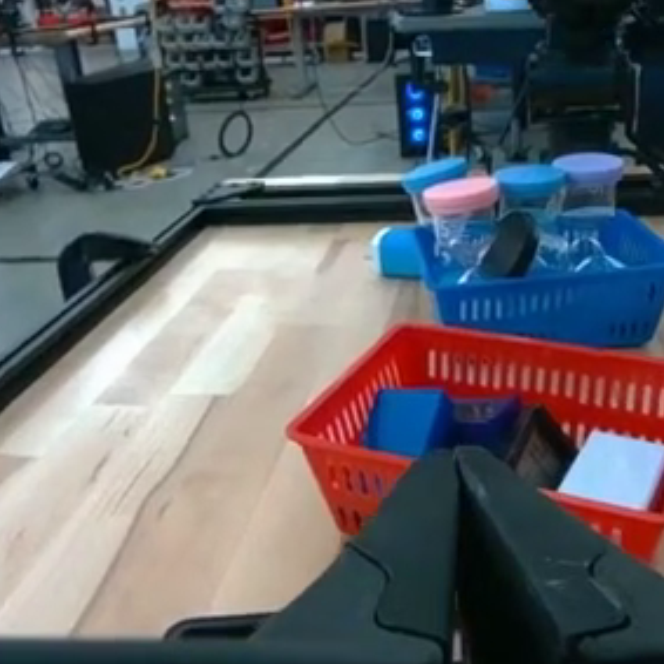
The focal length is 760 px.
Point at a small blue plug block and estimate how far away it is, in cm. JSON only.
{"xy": [411, 421], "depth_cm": 33.9}
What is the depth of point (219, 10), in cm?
492.4
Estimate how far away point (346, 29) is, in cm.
548.0
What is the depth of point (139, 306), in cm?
58.4
